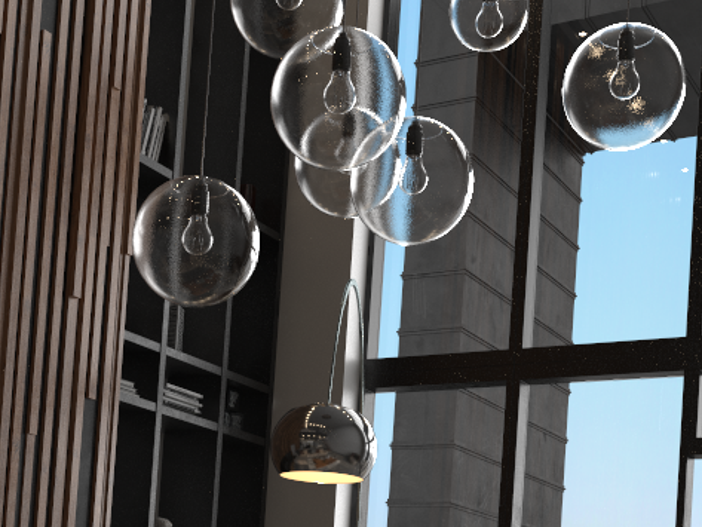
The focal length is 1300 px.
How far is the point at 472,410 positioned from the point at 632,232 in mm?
1125

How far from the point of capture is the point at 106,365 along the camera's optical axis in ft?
18.0

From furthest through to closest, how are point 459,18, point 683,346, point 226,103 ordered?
point 226,103
point 683,346
point 459,18

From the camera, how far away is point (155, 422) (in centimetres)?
600

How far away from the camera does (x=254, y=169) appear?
24.1 feet

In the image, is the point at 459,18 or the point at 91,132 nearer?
the point at 459,18

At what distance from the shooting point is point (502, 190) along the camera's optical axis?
6.93 m

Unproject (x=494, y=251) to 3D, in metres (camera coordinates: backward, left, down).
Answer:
(-6.84, -0.72, -0.05)

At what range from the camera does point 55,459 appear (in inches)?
202

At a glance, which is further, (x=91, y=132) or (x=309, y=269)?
(x=309, y=269)

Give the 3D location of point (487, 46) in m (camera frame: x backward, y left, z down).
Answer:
(-2.98, -0.28, -0.44)

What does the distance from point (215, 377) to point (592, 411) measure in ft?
6.07

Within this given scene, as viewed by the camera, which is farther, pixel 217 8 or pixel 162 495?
pixel 217 8

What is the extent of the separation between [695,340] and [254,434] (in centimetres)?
226

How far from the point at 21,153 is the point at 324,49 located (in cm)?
309

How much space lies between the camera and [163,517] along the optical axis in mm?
6458

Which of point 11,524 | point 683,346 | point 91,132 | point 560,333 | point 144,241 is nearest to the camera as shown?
point 144,241

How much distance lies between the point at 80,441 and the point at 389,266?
2.37 meters

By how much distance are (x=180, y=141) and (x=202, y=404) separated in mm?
1250

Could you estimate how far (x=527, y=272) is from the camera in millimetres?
6616

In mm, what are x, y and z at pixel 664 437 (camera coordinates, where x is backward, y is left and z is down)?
(-6134, -1456, 799)

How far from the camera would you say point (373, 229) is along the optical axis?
2.63 meters

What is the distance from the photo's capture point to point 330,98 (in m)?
2.32
